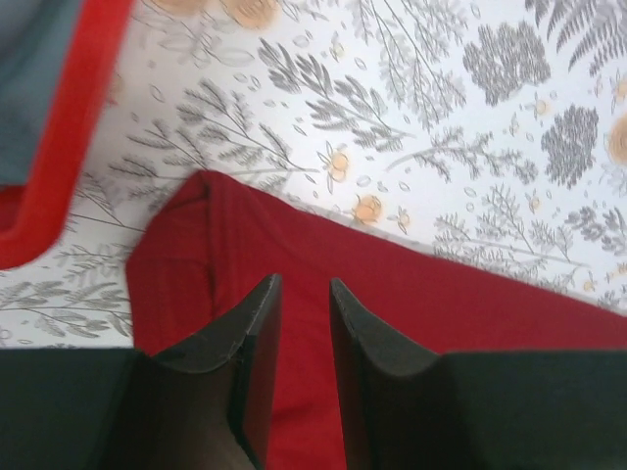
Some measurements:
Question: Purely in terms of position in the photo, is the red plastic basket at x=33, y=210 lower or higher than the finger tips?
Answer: higher

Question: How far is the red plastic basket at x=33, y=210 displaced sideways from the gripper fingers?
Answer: left by 9.6 centimeters

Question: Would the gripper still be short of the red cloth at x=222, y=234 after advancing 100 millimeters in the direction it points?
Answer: no

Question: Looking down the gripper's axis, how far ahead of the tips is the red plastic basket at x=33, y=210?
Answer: ~1.2 centimeters

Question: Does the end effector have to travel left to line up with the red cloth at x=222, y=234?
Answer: yes

